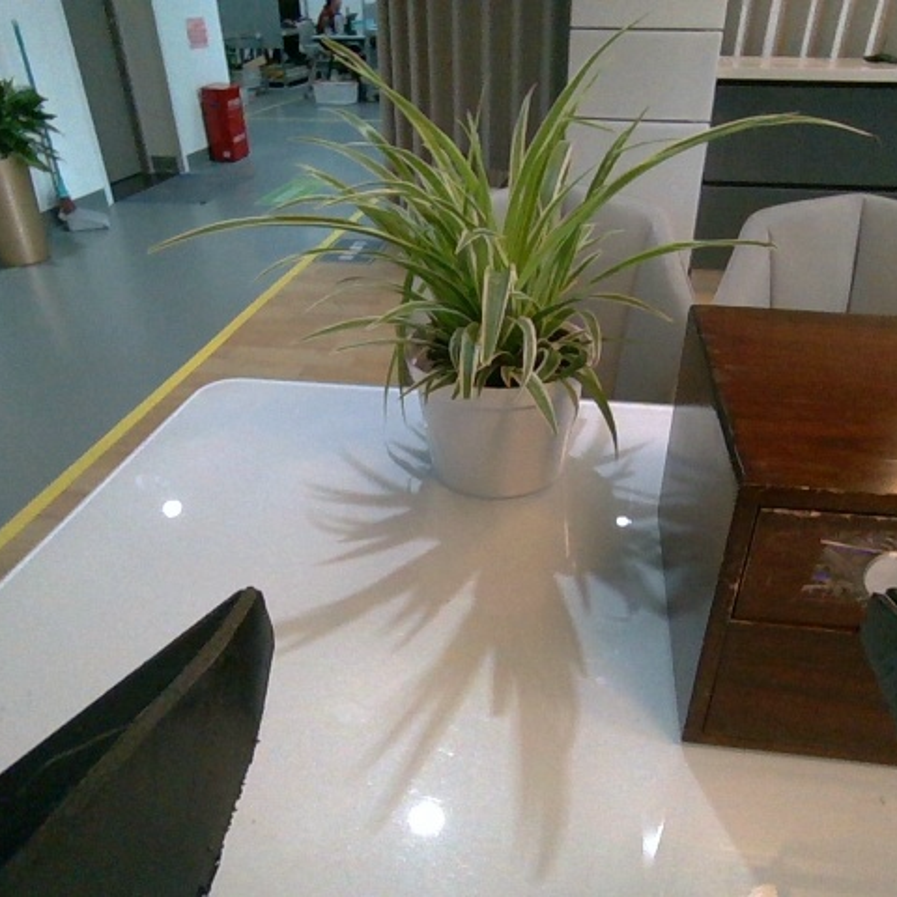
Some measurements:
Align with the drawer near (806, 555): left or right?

right

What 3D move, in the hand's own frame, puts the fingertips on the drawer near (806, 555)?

right: 15.6 cm, then down: 16.8 cm, then forward: 23.2 cm

